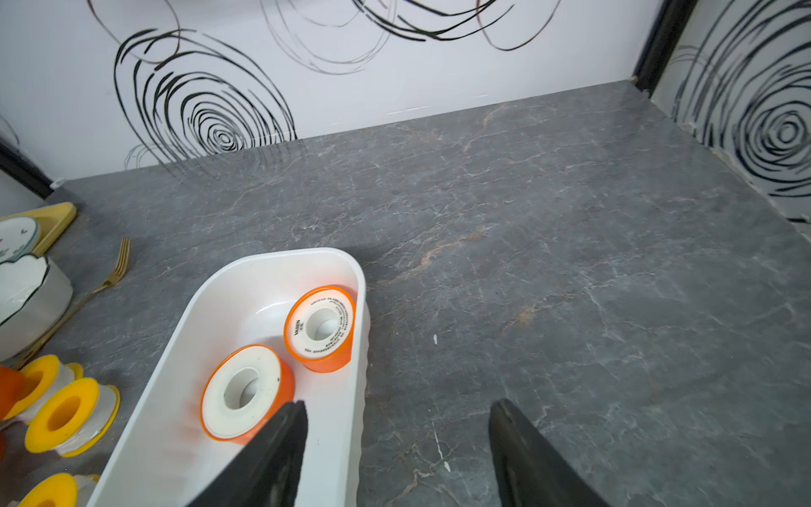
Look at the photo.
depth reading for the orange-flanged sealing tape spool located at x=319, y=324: 27 cm.
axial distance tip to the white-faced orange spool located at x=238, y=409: 9 cm.
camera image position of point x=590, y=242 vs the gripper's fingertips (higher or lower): Higher.
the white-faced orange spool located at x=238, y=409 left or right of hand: Left.
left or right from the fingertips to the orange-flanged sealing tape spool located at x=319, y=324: Left.
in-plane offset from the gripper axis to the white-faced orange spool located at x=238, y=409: 13 cm left and 12 cm down.
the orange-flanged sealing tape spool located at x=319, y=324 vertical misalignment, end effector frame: 9 cm down.
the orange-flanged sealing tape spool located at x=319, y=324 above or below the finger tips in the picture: Above.
